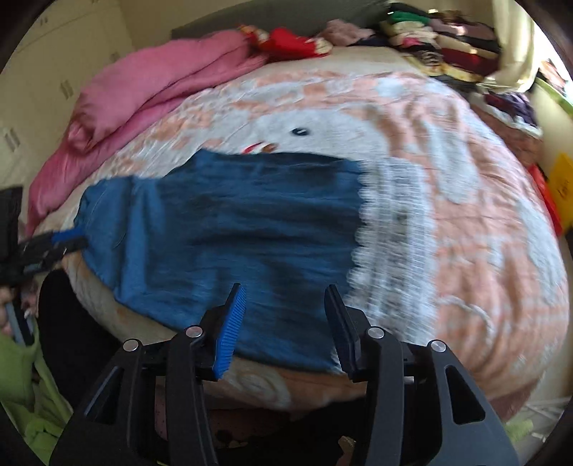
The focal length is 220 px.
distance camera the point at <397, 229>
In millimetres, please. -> The depth is 162 mm.
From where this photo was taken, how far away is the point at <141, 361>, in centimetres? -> It's about 5.7 cm away.
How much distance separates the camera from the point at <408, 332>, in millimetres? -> Estimated at 122 mm.
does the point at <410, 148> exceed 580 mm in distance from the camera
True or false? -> False
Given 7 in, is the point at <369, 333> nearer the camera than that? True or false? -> True
